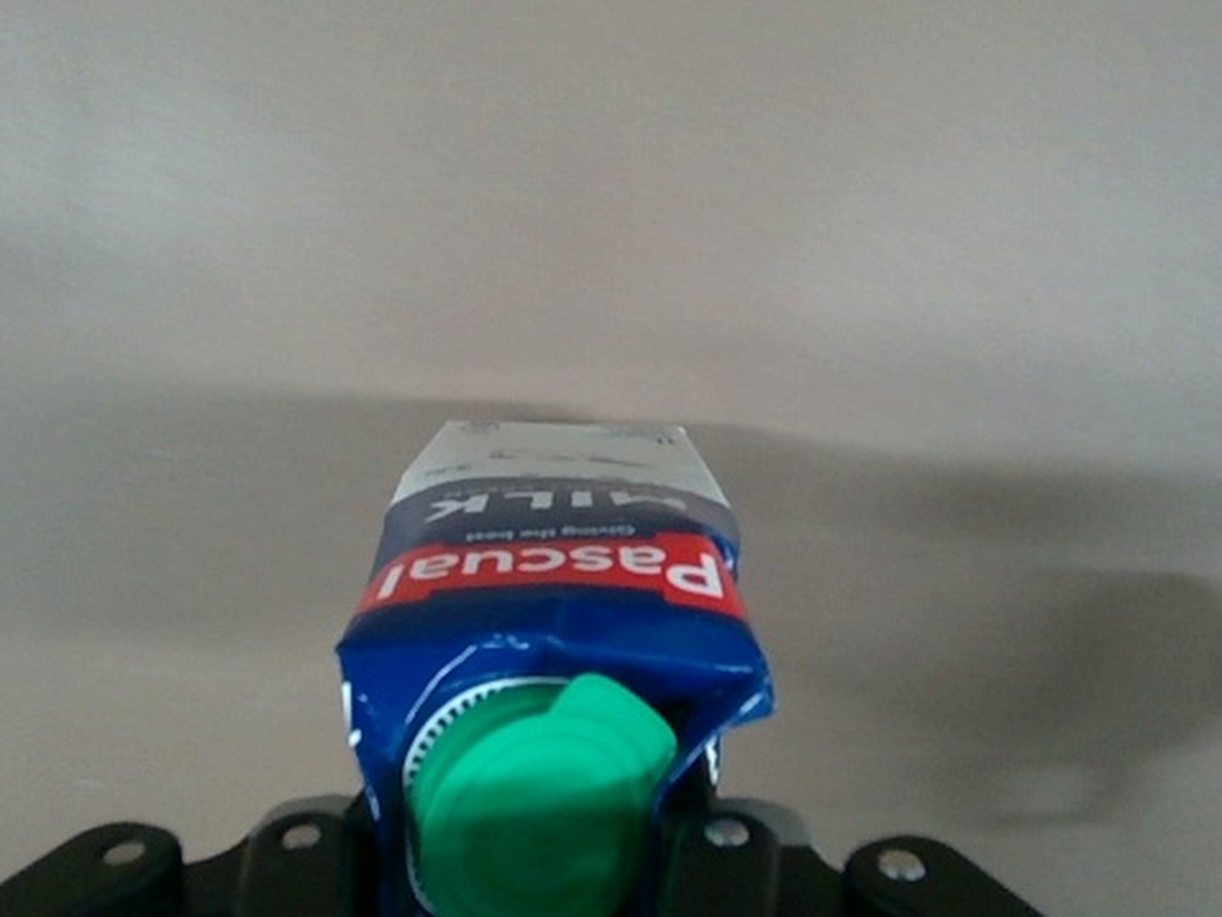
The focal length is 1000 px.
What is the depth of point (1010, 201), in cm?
36.3
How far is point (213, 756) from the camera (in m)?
0.377
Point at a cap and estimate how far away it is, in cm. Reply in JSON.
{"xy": [534, 792], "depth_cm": 11.6}
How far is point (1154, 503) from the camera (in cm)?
38.6
